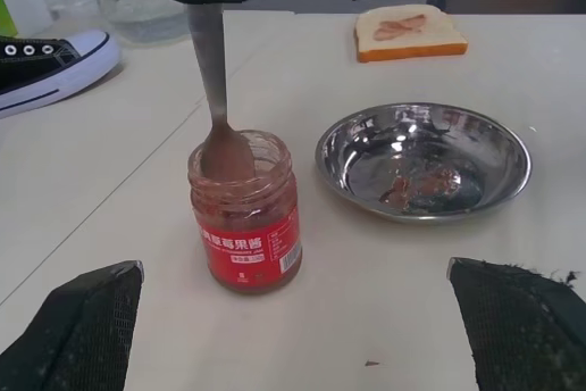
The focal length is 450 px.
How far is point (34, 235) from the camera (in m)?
0.327
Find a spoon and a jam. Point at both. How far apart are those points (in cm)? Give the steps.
Spoon: pixel (228, 160), depth ~ 20.9 cm
Jam: pixel (245, 217), depth ~ 21.6 cm
Offset across the image ~ 2.7 cm
Depth offset = 21.6 - 20.9 = 0.7 cm
Distance = sqrt(offset across the image**2 + depth offset**2) = sqrt(2.7**2 + 0.7**2) = 2.8 cm
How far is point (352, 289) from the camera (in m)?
0.254
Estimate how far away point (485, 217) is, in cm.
28.3
